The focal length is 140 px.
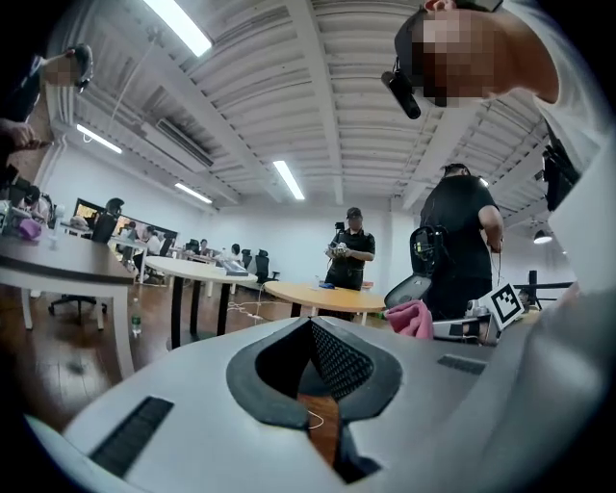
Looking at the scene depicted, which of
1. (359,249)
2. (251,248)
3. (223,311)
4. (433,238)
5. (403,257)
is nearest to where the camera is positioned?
(433,238)

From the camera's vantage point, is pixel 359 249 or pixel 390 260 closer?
pixel 359 249

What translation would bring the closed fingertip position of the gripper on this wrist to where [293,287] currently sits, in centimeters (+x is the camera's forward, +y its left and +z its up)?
(102.2, 13.2, -28.3)

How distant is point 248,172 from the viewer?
131.67 inches

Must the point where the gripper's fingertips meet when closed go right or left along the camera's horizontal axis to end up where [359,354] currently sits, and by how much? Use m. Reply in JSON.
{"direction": "right", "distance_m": 0.019}

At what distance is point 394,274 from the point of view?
308.0 centimetres

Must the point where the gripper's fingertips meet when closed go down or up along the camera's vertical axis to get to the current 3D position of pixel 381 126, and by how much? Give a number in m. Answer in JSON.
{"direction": "up", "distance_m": 1.790}

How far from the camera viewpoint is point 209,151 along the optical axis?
2.528 meters

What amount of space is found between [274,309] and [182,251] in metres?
3.096

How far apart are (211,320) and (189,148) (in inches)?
118.60

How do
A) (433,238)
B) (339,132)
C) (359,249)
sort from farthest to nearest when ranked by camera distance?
(339,132) > (359,249) > (433,238)

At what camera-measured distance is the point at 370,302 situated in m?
0.837

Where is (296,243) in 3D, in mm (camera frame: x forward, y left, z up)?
(3860, 311, 62)

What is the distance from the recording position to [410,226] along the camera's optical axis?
3.146 m

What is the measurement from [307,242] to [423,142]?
323.5 cm

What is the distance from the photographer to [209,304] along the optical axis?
2121 mm

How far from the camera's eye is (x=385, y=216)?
134.75 inches

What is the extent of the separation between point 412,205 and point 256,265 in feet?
14.100

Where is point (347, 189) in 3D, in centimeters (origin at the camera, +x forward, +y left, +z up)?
(349.8, -100.3, 143.7)

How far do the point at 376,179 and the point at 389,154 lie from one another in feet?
2.552

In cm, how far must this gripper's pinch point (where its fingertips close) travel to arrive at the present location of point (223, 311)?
138.1

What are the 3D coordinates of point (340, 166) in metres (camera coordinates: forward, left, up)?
(2.359, -0.562, 1.410)

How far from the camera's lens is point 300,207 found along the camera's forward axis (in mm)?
4003

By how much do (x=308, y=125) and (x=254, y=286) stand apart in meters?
3.998

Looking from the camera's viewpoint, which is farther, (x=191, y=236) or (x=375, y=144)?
(x=191, y=236)

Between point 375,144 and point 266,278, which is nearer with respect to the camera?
point 375,144

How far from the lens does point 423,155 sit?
6.135 feet
